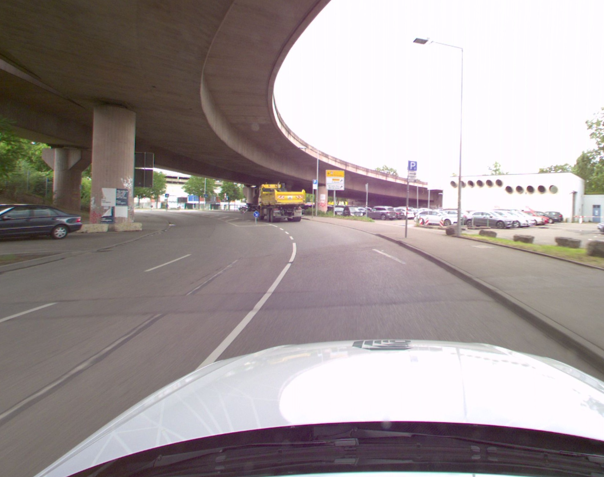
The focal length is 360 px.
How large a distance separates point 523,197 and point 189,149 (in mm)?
42856

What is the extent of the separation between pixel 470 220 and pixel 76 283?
27571 millimetres

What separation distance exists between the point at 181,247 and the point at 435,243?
32.2 feet

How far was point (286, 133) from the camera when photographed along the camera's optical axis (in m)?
35.8

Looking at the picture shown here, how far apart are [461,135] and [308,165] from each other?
37486 millimetres

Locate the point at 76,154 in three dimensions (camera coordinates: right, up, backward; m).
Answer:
(-20.53, 8.09, -38.26)

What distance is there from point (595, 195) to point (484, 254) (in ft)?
185

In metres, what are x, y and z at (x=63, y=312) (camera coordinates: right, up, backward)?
(-3.50, -1.07, -6.48)

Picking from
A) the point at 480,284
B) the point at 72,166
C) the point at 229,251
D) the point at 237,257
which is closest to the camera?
the point at 480,284

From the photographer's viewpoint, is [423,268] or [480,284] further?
[423,268]

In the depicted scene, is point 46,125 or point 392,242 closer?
point 392,242

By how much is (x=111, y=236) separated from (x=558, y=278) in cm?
2006

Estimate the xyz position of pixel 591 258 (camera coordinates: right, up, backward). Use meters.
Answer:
(6.77, -0.53, -7.23)

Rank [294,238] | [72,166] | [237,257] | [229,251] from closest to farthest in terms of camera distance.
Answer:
[237,257] → [229,251] → [294,238] → [72,166]

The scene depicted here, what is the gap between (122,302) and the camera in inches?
271

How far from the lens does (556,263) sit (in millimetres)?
7372

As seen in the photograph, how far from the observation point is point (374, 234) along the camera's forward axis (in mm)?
17453

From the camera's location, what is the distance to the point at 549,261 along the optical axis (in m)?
7.58

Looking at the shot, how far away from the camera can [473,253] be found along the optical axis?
944cm

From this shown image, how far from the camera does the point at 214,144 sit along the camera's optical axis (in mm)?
31772

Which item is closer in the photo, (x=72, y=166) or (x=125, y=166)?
(x=125, y=166)

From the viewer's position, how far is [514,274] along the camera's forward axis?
6384 millimetres

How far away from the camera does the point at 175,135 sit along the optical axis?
29994mm
